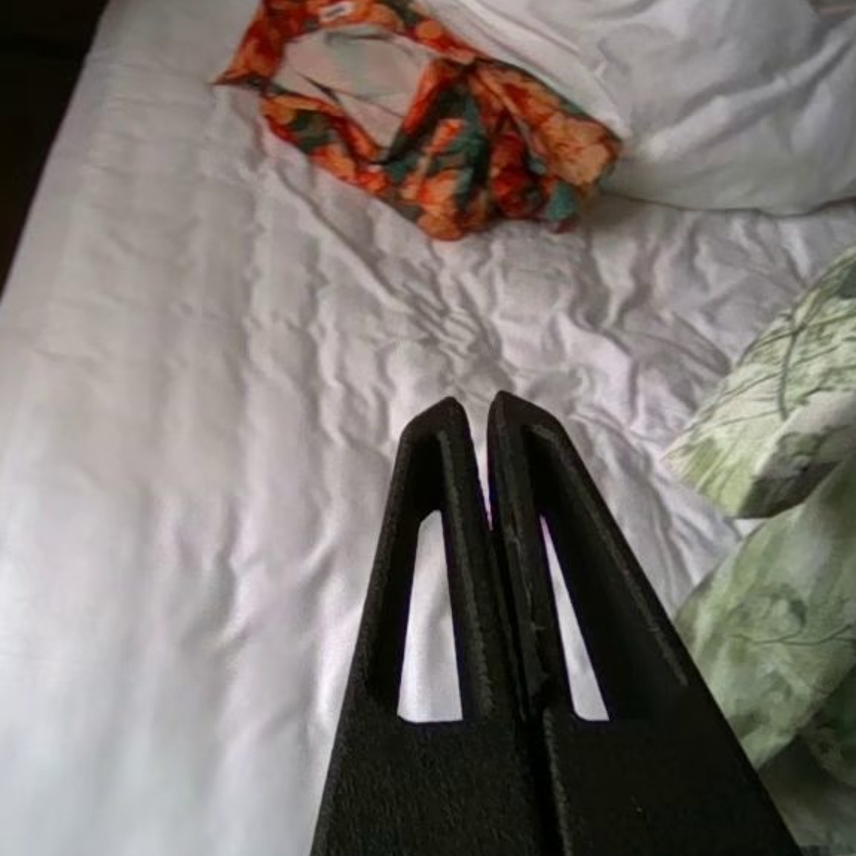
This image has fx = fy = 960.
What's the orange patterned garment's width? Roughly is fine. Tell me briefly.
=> Maybe 196 millimeters.
